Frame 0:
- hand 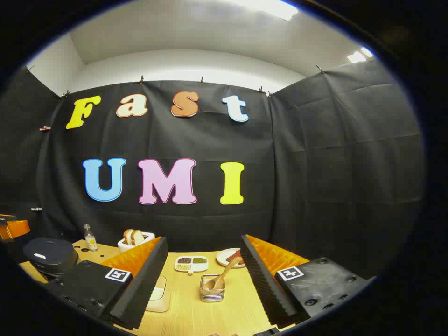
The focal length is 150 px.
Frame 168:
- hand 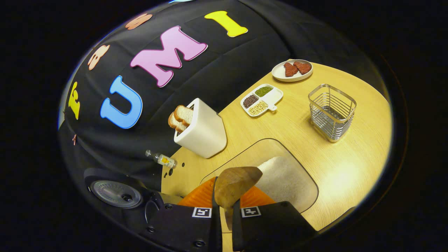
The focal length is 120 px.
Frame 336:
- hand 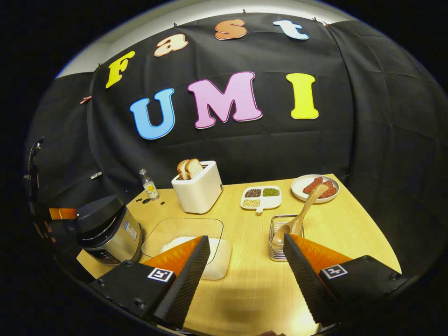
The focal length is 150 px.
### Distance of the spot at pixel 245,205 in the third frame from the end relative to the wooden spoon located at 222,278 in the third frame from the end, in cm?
68.1 cm

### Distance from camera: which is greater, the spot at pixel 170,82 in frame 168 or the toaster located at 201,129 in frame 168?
The spot at pixel 170,82 in frame 168

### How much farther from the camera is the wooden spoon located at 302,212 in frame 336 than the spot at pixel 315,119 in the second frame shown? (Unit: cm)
8.1 cm

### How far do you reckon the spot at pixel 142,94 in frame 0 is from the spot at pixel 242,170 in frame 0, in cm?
99.4 cm

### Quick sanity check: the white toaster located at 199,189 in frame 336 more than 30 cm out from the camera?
Yes

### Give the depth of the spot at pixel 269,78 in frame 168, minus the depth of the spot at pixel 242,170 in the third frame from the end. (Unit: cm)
-57.9 cm

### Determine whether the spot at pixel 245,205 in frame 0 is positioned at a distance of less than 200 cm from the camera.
Yes

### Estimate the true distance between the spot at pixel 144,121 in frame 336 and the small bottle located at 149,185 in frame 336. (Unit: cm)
41.9 cm

